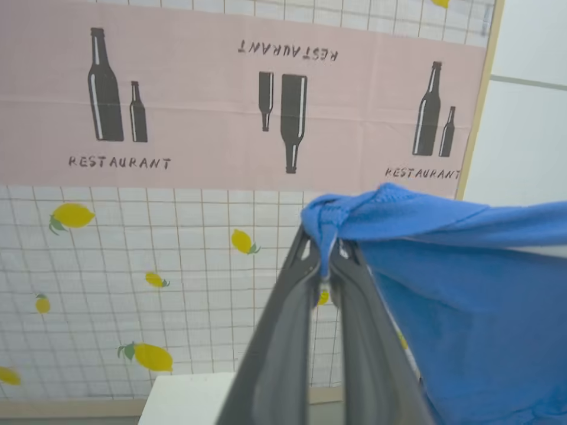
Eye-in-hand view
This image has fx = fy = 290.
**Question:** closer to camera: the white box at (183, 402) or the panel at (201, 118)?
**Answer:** panel

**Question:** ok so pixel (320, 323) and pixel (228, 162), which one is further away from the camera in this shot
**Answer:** pixel (320, 323)

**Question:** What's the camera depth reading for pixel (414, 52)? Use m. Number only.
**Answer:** 0.506

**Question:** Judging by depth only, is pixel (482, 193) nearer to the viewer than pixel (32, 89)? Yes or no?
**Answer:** no

